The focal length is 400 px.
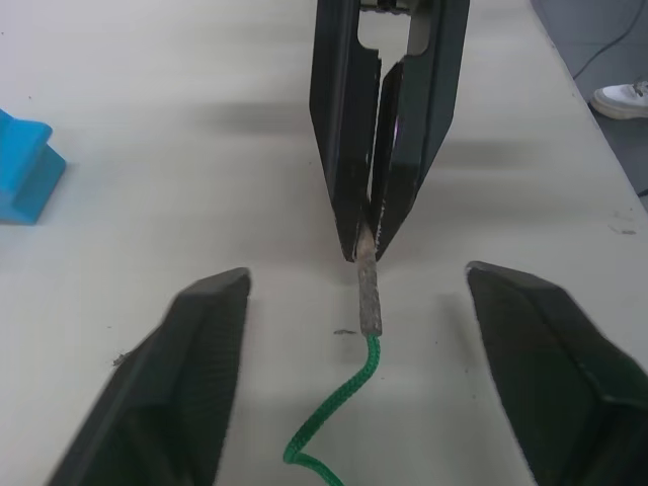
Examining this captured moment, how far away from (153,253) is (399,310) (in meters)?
0.079

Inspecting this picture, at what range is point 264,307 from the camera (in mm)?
116

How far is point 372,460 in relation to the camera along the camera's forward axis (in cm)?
9.4

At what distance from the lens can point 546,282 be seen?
7.6 centimetres

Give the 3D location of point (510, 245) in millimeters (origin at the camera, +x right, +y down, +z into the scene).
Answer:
(58, 1, 125)

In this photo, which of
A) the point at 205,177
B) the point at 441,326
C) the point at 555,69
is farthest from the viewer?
the point at 555,69

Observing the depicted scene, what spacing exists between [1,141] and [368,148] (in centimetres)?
12.2

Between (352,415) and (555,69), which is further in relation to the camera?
(555,69)

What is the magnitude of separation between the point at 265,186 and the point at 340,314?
2.14 inches

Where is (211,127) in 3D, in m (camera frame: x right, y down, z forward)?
(-0.046, -0.046, 0.160)

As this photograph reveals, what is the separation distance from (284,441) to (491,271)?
0.206 feet

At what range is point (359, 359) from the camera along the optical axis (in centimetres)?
10.7

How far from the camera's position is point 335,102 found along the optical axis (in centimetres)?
9.2

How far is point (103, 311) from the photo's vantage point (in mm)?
118

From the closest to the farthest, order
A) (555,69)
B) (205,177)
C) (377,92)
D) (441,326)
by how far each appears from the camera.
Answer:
(377,92), (441,326), (205,177), (555,69)

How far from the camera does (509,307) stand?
7.6 cm

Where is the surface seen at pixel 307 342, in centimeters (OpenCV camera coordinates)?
(-0.5, 2.8, 11.0)

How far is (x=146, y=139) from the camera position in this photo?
15.9 cm

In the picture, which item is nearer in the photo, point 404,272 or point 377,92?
point 377,92

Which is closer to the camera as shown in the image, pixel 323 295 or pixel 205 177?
pixel 323 295

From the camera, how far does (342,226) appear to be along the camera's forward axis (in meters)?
0.100

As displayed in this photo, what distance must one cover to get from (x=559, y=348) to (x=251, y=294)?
8.1 centimetres
